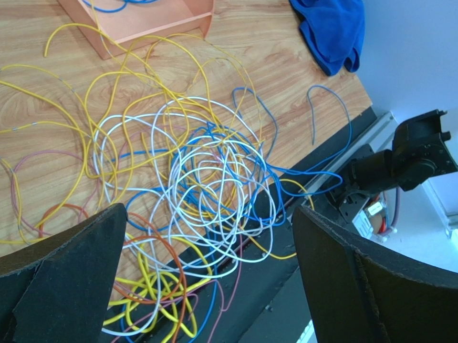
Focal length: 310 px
Give me the side offset to the orange tray at (132, 18), measured from the fingertips.
a. 90 mm to the left
b. 90 mm to the right
a
What's the forward offset of the orange tray at (132, 18) from the fingertips along the tool axis?
a. 279 mm
b. 494 mm
a
